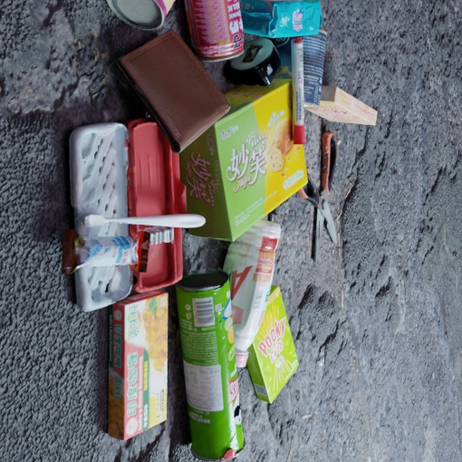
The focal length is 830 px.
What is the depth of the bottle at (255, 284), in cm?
111.7
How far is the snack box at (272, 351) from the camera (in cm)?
120.9
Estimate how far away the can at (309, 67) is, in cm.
119.5
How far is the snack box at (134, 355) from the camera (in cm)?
95.9
